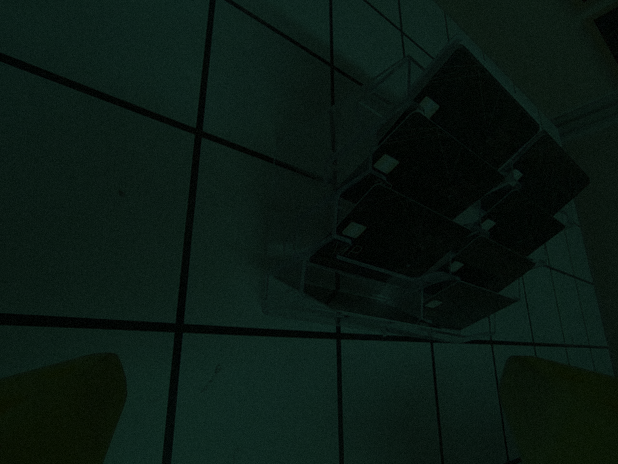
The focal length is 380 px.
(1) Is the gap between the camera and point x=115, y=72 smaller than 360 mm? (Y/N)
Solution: Y
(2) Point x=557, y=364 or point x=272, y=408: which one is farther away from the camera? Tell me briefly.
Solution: It's point x=272, y=408.
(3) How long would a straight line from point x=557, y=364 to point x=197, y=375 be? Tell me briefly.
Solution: My estimate is 140 mm.
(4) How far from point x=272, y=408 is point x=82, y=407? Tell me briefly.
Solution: 128 mm
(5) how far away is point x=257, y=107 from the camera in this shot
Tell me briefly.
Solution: Its depth is about 232 mm.
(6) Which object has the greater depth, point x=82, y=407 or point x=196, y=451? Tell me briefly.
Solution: The farther one is point x=196, y=451.
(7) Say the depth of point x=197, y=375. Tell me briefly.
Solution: The camera is 170 mm from point x=197, y=375.
